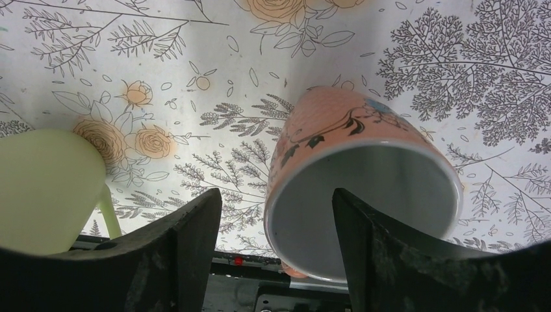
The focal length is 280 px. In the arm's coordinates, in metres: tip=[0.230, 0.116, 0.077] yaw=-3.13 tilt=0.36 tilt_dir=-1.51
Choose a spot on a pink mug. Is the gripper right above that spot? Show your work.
Pink mug: pixel (349, 146)
Where the gripper would land: (276, 193)
Error right in the image ≈ 0.027 m
Error up in the image ≈ 0.045 m
Image right, in the arm's axes = (cos(yaw), sin(yaw)) = (cos(-3.13), sin(-3.13)) = (-1.000, -0.012)
Image up, in the arm's axes = (-sin(yaw), cos(yaw)) = (0.012, -1.000)
Move = error right · image right + error up · image up = 0.027 · (-1.000, -0.012) + 0.045 · (0.012, -1.000) = (-0.026, -0.045) m
New position = tip + move = (0.230, 0.116) + (-0.026, -0.045) = (0.204, 0.071) m
Length of the move = √((-0.026)² + (-0.045)²) = 0.052 m
Lined up (within 0.02 m)? 0.052 ≥ 0.02, so no
